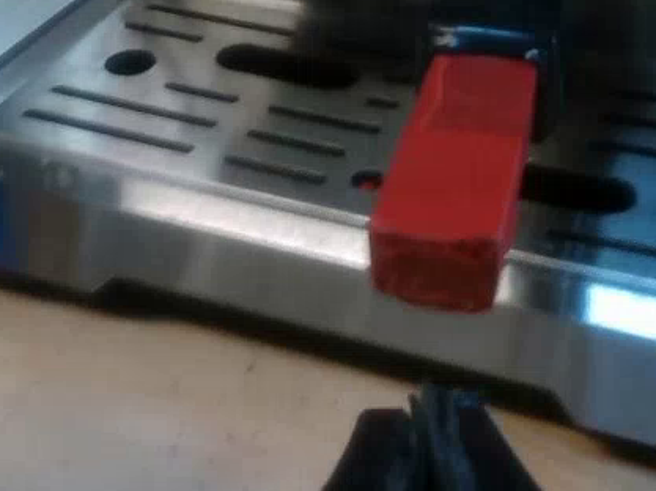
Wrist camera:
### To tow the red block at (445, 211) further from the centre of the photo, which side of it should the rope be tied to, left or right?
right

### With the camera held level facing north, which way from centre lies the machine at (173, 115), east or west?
west

